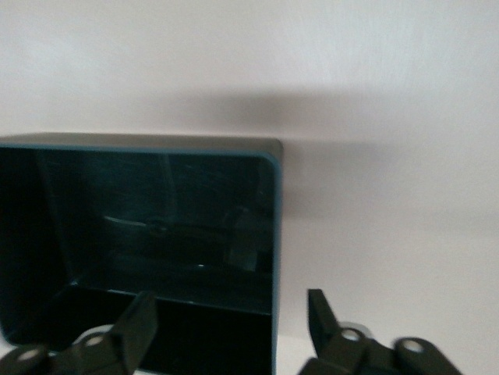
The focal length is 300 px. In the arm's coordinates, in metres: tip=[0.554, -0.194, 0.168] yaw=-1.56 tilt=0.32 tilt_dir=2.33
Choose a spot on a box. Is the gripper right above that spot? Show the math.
Box: at (111, 216)
Going straight down, the gripper lands at: (278, 191)
Gap right in the image ≈ -0.217 m
Gap up in the image ≈ -0.049 m
Image right, in the arm's axes = (cos(yaw), sin(yaw)) = (cos(-1.56), sin(-1.56)) = (0.011, -1.000)
Image up, in the arm's axes = (-sin(yaw), cos(yaw)) = (1.000, 0.011)
Move = gap right × image right + gap up × image up = -0.217 × (0.011, -1.000) + (-0.049) × (1.000, 0.011) = (-0.051, 0.216) m
New position = tip + move = (0.554, -0.194) + (-0.051, 0.216) = (0.503, 0.022) m
Length of the move = √((-0.051)² + 0.216²) = 0.222 m
Lined up (within 0.02 m)? 0.222 ≥ 0.02, so no
